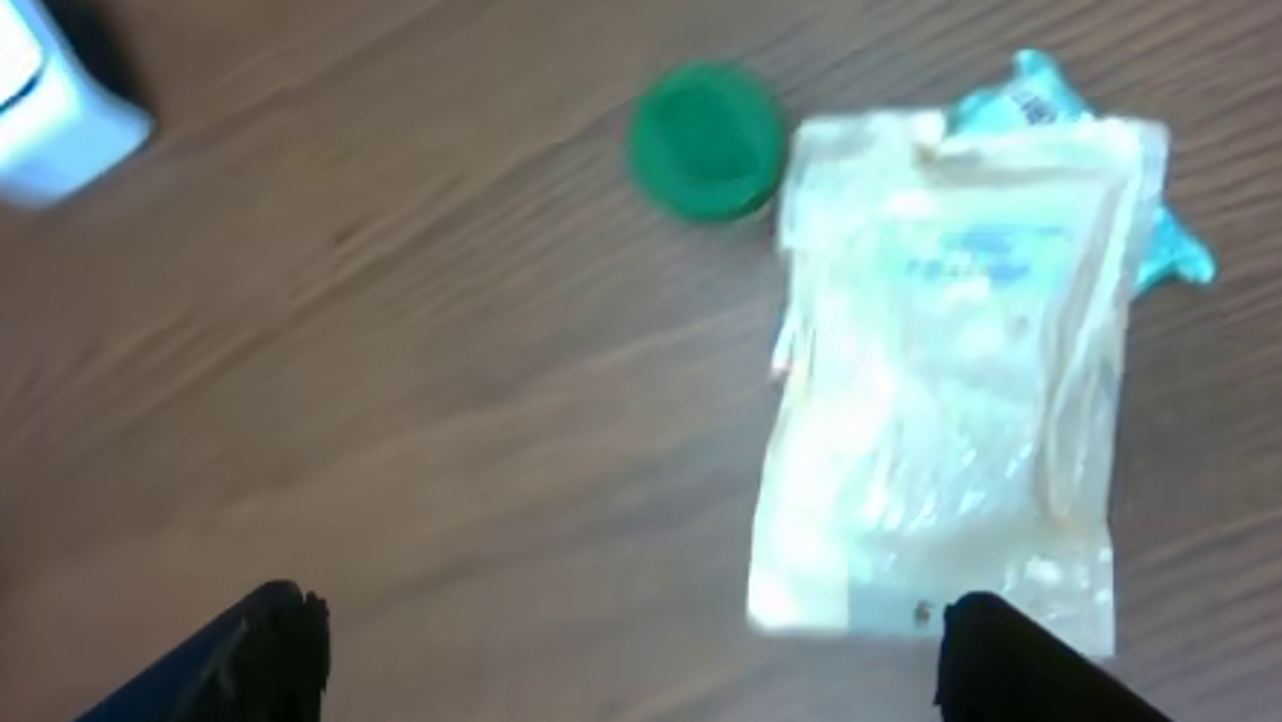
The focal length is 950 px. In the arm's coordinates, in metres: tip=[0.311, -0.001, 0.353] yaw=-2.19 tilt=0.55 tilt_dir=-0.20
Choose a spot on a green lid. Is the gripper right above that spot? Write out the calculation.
Green lid: at (709, 132)
Going straight down, the gripper lands at: (840, 424)
Gap right in the image: about -0.050 m
Gap up in the image: about 0.122 m
Image right, in the arm's axes = (cos(yaw), sin(yaw)) = (cos(-2.19), sin(-2.19)) = (-0.580, -0.814)
Image up, in the arm's axes = (-sin(yaw), cos(yaw)) = (0.814, -0.580)
Move = gap right * image right + gap up * image up = -0.050 * (-0.580, -0.814) + 0.122 * (0.814, -0.580) = (0.128, -0.030) m
Target = tip + move = (0.311, -0.001) + (0.128, -0.030) = (0.439, -0.031) m
Distance to move = sqrt(0.128^2 + (-0.030)^2) = 0.131 m
Lined up (within 0.02 m)? 0.131 >= 0.02, so no
